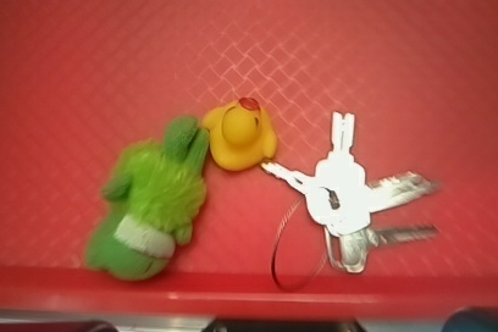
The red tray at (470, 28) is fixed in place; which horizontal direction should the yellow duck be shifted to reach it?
right
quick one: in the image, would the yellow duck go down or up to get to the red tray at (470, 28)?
up
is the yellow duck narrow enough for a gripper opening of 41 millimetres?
Yes
